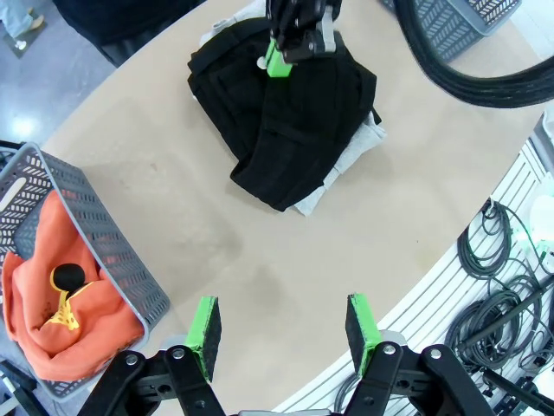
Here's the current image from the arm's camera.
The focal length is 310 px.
farther from lens, pixel (487, 247) or pixel (115, 386) ... Pixel (487, 247).
camera-to-pixel (122, 96) distance ... 450mm.
depth reading for pixel (512, 177) ... 615mm.
estimated depth of pixel (28, 249) ... 425mm.
spatial distance pixel (284, 165) to pixel (487, 247) ... 564mm.
range to pixel (284, 165) ... 342mm.
pixel (122, 96) distance from pixel (512, 177) ... 863mm.
